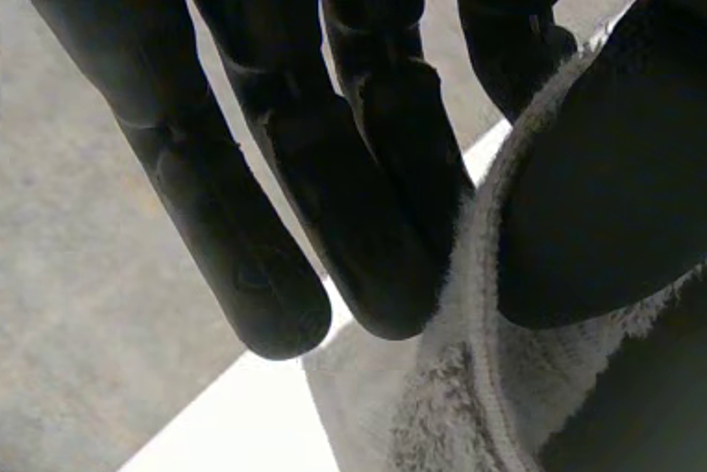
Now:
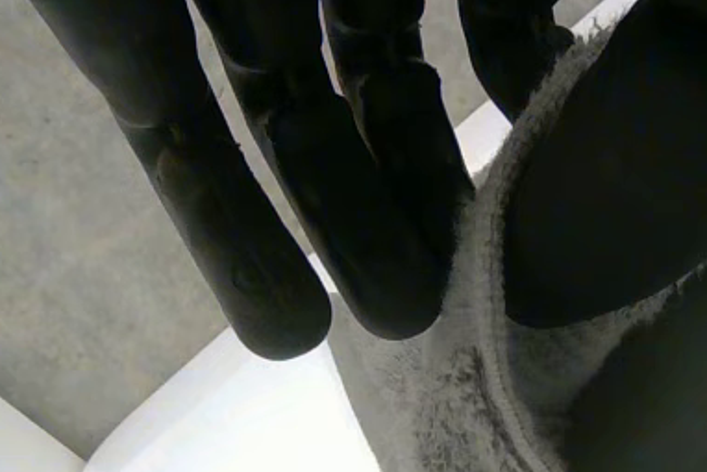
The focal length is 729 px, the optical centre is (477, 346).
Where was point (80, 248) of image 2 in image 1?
[63, 307]
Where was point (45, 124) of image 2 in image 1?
[26, 185]
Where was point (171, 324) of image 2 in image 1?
[156, 380]
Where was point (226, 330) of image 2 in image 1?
[212, 384]
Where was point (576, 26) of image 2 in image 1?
hidden
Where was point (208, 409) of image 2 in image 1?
[192, 470]
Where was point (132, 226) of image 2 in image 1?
[115, 283]
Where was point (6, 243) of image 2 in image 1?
out of view
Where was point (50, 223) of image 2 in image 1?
[32, 282]
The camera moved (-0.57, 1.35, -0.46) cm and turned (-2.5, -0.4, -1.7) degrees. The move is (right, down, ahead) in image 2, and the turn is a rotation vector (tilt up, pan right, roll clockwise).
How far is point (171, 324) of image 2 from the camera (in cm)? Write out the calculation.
Match in image 1: (156, 380)
Lens distortion: small
With the camera's turn undone = (156, 380) rotated by (2.5, 0.4, 1.7) degrees = (162, 339)
Parallax in y = 339 - 324 = 15 px
Pixels from centre = 339 - 346 = -7 px
Depth = (focal length · move down - pixels from centre · move ahead) / parallax = (729 · 1.35 - (-7) · (-0.46)) / 15 = (984.15 - 3.22) / 15 = 980.93 / 15 = 65.4 cm
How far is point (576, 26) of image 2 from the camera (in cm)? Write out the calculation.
Match in image 1: hidden, so can't triangulate
Estimated depth ≈ 66.4 cm
